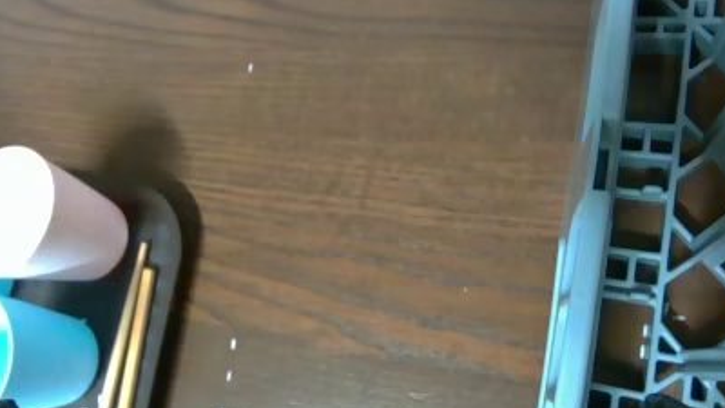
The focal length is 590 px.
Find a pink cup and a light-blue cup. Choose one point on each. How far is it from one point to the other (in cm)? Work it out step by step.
Pink cup: pixel (40, 229), depth: about 32.2 cm
Light-blue cup: pixel (11, 363), depth: about 30.7 cm
Difference in the image plane: about 7.1 cm
Depth difference = 32.2 - 30.7 = 1.5 cm
Total distance = sqrt(difference in the image plane^2 + depth difference^2) = sqrt(7.1^2 + 1.5^2) = 7.3 cm
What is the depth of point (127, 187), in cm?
41.1
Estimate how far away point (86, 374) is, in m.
0.37
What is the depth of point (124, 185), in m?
0.41
